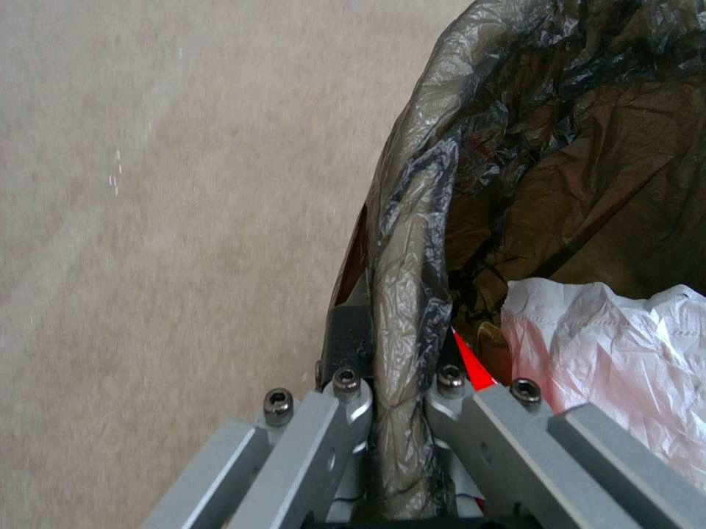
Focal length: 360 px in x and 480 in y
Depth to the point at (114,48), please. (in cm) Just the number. 64.8
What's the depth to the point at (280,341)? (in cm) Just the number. 40.7
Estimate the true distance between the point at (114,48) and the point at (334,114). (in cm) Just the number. 42.1
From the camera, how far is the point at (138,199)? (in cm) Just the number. 48.1
